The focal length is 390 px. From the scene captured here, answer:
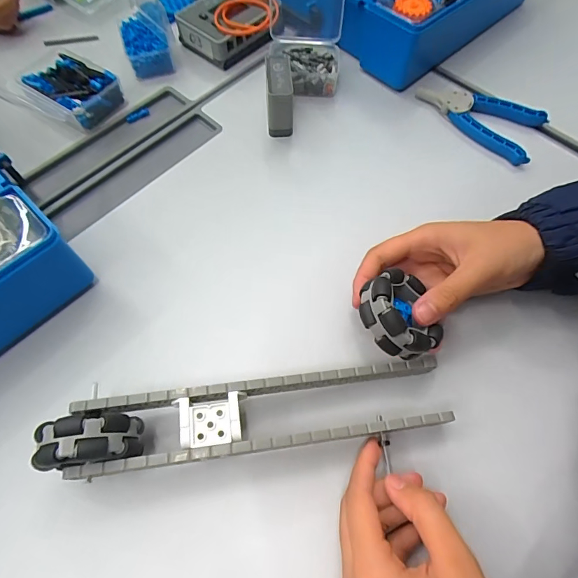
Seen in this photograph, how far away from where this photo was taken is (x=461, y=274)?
10.59 inches

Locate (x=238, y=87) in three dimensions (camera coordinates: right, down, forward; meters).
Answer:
(-0.055, -0.219, 0.427)

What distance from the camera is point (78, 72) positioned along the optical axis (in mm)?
401

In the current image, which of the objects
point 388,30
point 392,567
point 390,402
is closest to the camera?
point 392,567

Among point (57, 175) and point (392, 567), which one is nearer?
point (392, 567)

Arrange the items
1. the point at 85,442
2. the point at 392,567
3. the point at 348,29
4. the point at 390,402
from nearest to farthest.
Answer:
the point at 392,567
the point at 85,442
the point at 390,402
the point at 348,29

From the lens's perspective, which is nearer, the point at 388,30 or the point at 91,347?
the point at 91,347

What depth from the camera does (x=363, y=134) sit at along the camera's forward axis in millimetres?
413

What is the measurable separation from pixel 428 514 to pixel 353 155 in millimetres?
328

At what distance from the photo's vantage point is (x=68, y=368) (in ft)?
1.014

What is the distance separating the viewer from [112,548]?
267 mm

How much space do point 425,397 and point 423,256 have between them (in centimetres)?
10.6

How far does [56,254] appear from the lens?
0.303 meters

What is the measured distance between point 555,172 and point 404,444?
32.0 cm

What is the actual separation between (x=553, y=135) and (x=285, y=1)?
31.9 cm

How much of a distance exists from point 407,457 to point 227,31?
445mm

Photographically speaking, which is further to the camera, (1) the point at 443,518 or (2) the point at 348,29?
(2) the point at 348,29

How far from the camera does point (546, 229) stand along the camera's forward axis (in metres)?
0.277

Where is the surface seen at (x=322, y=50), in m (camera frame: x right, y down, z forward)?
(0.036, -0.258, 0.426)

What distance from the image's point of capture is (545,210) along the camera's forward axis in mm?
288

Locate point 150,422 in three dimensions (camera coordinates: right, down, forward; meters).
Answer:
(-0.101, 0.097, 0.286)

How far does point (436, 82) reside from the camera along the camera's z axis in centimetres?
42.6

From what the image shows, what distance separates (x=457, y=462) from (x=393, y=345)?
4.04 inches
